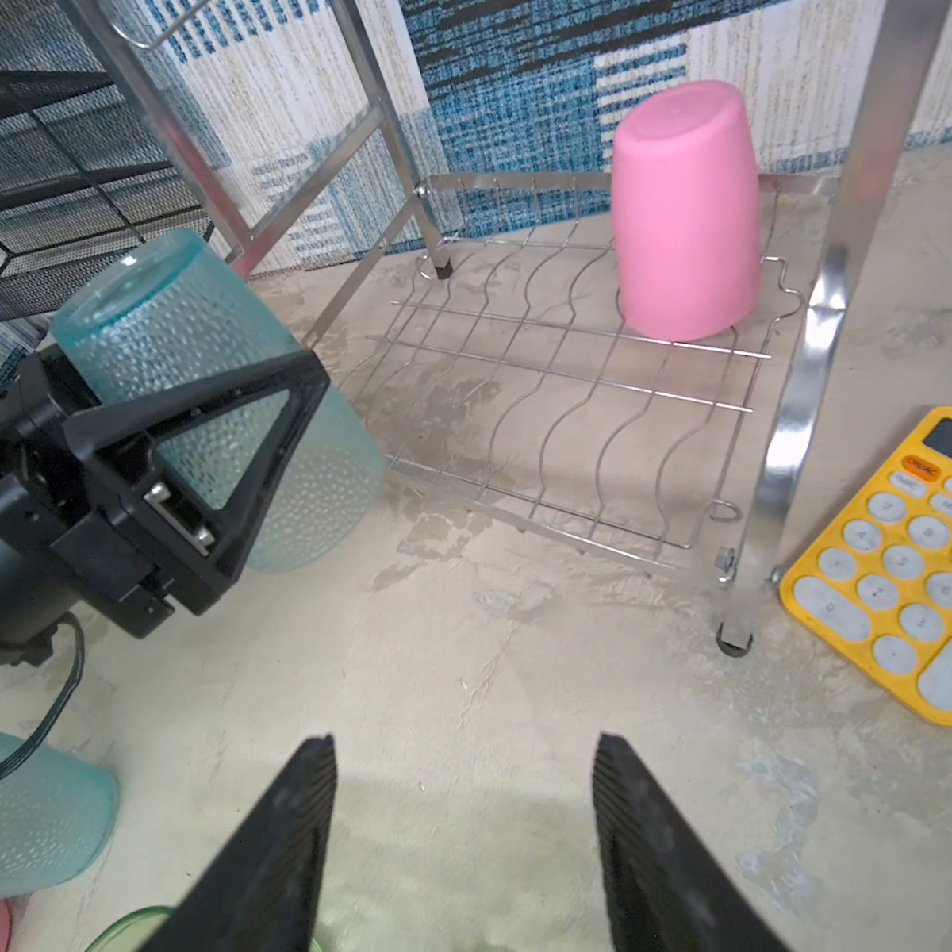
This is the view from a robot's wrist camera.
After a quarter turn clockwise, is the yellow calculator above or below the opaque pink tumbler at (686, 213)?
below

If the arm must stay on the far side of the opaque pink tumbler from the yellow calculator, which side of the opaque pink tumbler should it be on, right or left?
left

